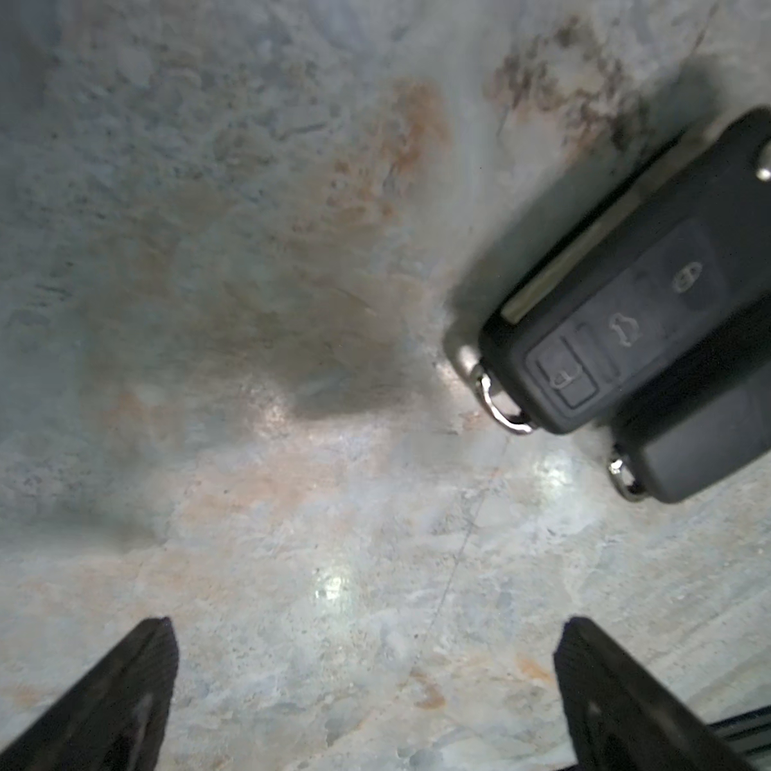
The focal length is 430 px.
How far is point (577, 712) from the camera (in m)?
0.09
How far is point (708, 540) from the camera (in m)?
0.15
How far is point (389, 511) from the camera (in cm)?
11.9
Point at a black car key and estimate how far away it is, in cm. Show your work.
Pixel: (685, 250)
Edge pixels: (599, 219), (694, 344)
Span in the image = sqrt((694 - 599)^2 + (344 - 219)^2) = 157 px
Physical span: about 3.2 cm
Depth = focal length * physical span / span in the image = 430 * 3.2 / 157 = 8.8 cm
